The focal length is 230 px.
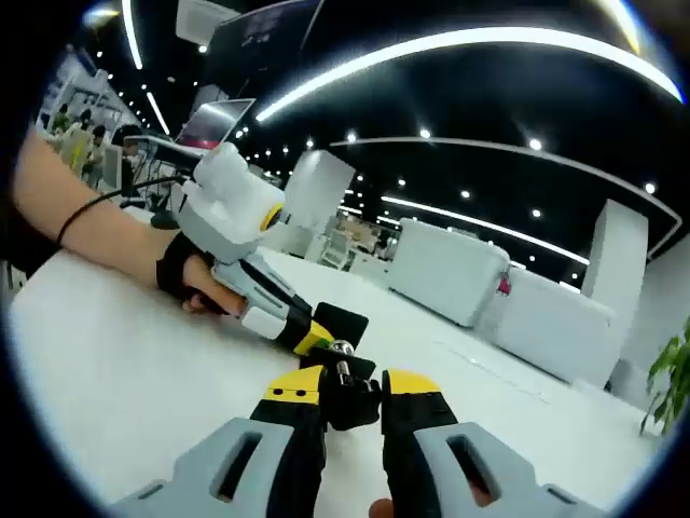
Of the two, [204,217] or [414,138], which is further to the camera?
[414,138]

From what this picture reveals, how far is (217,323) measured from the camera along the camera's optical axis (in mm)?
171

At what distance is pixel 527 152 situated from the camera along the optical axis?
1.969 meters

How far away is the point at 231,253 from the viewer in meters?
0.147

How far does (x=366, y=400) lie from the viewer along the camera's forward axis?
96 mm

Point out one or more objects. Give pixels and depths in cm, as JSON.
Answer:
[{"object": "laptop", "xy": [210, 124], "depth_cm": 55.9}, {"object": "knob", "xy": [347, 401], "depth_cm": 9.5}]

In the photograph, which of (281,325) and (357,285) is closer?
(281,325)

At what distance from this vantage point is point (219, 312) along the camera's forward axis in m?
0.167

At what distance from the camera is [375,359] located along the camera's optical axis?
24.7 cm

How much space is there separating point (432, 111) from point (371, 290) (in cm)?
285.2

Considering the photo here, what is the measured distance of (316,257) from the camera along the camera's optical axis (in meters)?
3.727

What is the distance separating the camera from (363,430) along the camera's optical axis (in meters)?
0.126

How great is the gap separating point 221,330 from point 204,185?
0.120m

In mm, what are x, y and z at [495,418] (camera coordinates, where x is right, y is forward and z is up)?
(160, 178, -181)

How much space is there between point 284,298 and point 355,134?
13.778ft

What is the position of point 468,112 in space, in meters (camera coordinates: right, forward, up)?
(1.376, 2.122, 1.808)

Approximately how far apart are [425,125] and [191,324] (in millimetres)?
3468

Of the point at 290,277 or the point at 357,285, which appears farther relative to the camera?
the point at 357,285
